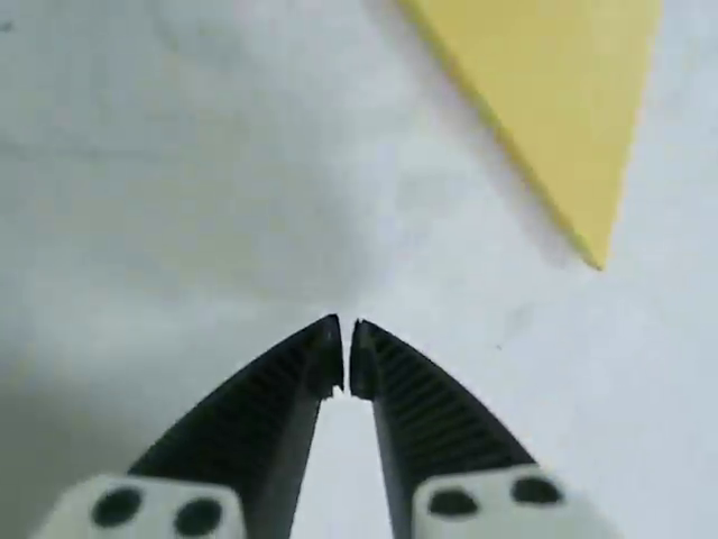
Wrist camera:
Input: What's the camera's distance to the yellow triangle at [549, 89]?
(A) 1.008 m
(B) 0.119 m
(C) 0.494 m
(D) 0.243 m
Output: (B) 0.119 m
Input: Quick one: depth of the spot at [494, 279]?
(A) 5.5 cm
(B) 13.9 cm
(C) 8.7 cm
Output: (B) 13.9 cm
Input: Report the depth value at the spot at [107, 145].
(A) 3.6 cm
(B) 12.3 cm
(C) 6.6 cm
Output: (B) 12.3 cm
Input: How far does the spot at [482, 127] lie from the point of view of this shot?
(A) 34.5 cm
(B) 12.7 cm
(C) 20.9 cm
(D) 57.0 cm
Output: (B) 12.7 cm
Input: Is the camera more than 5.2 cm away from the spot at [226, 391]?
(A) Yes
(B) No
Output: (A) Yes
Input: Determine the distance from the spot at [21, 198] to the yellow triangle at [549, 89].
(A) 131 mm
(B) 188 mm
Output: (A) 131 mm
